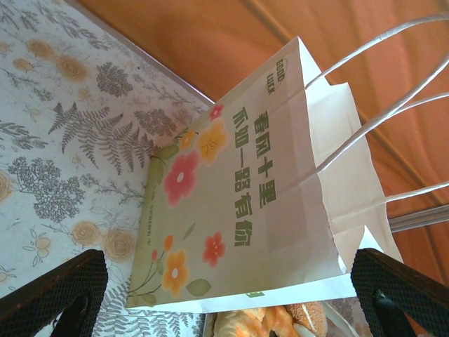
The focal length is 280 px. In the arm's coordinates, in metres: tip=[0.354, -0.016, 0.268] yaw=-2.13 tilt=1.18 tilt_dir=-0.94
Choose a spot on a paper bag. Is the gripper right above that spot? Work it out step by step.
Paper bag: at (245, 228)
Where the gripper would land: (47, 313)
Offset right in the image ≈ 0.079 m
Offset up in the image ≈ 0.052 m
Image right, in the arm's axes = (cos(yaw), sin(yaw)) = (cos(-2.13), sin(-2.13)) = (-0.531, -0.848)
Image up, in the arm's axes = (-sin(yaw), cos(yaw)) = (0.848, -0.531)
Move = offset right × image right + offset up × image up = 0.079 × (-0.531, -0.848) + 0.052 × (0.848, -0.531) = (0.002, -0.095) m
Goal = tip + move = (0.354, -0.016) + (0.002, -0.095) = (0.356, -0.111) m
Distance to move = √(0.002² + (-0.095)²) = 0.095 m
Lined up (within 0.02 m)? 0.095 ≥ 0.02, so no
